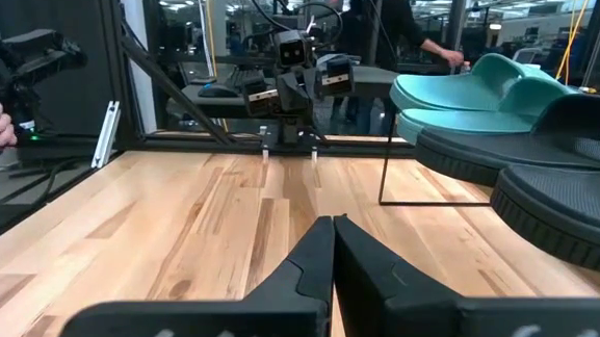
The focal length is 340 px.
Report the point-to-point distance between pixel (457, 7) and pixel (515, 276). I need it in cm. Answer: 383.6 centimeters.
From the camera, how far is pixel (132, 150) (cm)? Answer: 75.6 centimeters.
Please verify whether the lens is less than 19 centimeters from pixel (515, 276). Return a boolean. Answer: False
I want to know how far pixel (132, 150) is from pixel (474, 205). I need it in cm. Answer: 70.5 centimeters.
